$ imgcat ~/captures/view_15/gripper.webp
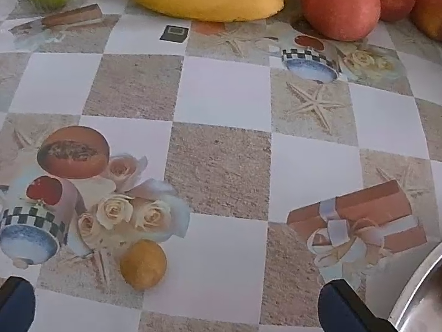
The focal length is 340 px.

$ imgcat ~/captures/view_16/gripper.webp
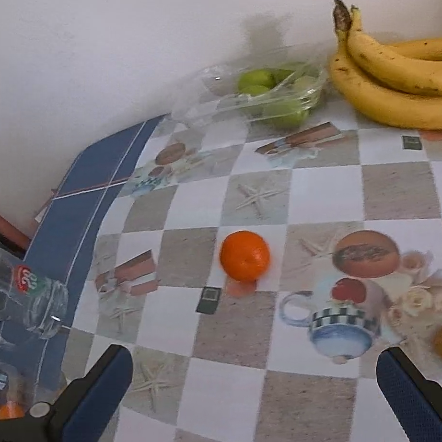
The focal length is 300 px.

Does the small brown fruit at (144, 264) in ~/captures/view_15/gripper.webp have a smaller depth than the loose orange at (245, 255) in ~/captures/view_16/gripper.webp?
Yep.

